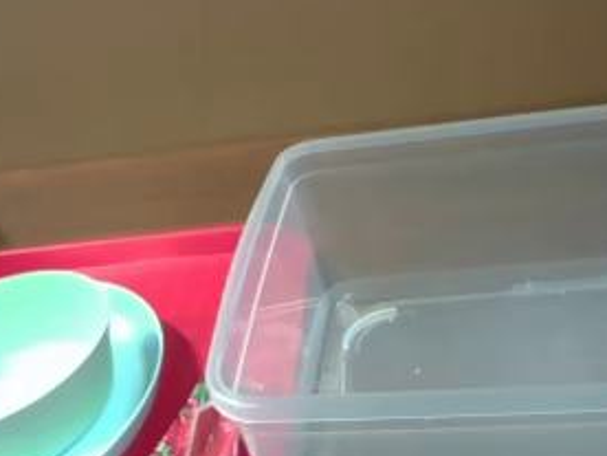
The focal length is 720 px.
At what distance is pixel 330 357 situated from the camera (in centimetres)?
36.8

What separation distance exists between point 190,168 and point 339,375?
0.998 ft

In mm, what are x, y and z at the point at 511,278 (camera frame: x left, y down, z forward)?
(-112, 27, 388)

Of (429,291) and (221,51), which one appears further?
(221,51)

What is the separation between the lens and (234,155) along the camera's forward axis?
0.619 m

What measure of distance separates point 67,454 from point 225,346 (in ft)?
0.437

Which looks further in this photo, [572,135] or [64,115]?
[64,115]

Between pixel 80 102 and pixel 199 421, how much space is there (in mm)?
393

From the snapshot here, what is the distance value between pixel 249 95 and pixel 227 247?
0.188m

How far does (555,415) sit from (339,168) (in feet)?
0.594

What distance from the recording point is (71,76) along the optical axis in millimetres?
620

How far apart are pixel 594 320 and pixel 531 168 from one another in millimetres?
82

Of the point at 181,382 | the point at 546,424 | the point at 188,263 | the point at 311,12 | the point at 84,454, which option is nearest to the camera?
the point at 546,424

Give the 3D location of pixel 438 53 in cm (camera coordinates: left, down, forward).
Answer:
(-11.1, -14.3, 57.2)

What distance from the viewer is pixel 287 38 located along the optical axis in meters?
0.580

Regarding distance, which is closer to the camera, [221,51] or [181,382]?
[181,382]

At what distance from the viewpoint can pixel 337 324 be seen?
15.19 inches

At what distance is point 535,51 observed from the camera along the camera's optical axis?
0.562 m

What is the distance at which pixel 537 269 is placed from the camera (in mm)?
385

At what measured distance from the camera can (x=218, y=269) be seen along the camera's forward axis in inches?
18.13

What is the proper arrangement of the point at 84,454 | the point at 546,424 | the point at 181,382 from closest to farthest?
the point at 546,424 → the point at 84,454 → the point at 181,382

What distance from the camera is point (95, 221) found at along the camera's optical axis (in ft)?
1.836

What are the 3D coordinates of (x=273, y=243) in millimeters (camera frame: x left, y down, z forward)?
(12, 6, 302)
